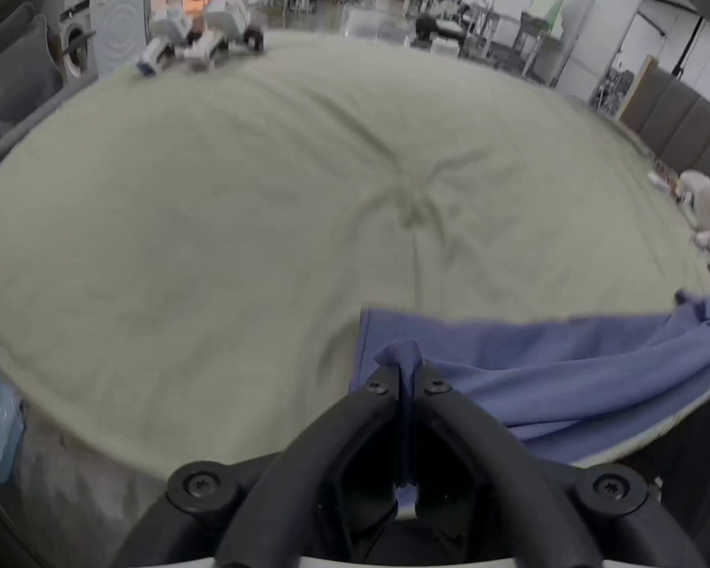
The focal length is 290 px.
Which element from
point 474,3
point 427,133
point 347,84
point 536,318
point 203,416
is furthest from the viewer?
point 474,3

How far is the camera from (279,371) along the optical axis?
187 millimetres

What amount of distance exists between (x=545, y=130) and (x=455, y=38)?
3561mm

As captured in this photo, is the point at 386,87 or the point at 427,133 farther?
the point at 386,87

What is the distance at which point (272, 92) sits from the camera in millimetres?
411

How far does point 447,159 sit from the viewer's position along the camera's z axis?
344 millimetres

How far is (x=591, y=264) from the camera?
267 millimetres

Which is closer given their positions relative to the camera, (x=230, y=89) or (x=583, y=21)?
(x=230, y=89)

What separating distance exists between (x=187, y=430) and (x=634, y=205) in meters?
0.74

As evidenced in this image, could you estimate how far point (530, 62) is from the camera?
8.364 ft

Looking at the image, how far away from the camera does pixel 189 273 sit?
0.713 ft

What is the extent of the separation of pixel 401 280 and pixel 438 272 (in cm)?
3.5

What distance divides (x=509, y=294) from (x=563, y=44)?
404.4cm

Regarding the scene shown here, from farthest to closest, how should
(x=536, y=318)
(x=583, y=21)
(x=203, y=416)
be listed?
(x=583, y=21)
(x=536, y=318)
(x=203, y=416)

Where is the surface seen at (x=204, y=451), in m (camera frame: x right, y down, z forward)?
(-0.099, 0.107, 0.152)

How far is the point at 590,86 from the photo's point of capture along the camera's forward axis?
165.5 cm

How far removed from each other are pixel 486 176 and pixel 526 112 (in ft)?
1.32

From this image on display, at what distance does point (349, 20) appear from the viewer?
323.6 cm

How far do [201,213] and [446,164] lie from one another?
0.29m

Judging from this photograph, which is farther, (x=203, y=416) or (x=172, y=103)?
(x=172, y=103)

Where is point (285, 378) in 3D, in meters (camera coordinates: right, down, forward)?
(-0.047, 0.063, 0.185)

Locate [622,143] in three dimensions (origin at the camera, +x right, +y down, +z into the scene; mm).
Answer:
(858, -437, 574)

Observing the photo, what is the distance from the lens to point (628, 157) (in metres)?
0.52
